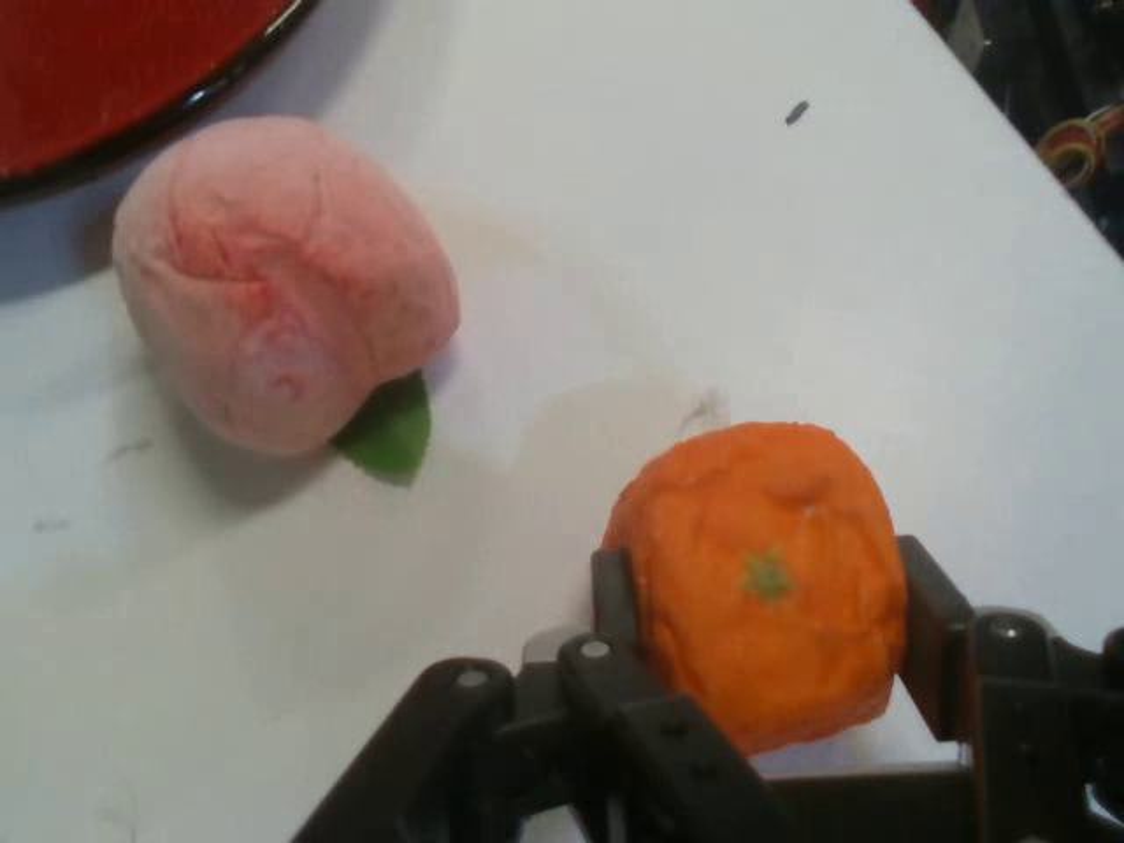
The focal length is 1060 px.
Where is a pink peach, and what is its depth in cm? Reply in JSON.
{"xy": [274, 278], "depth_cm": 20.9}
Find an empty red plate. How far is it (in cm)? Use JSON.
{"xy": [106, 69], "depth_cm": 29.5}
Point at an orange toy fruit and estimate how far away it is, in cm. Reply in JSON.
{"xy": [763, 578], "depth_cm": 16.1}
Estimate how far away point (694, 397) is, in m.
0.260
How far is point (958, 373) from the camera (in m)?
0.259
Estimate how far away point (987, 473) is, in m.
0.251
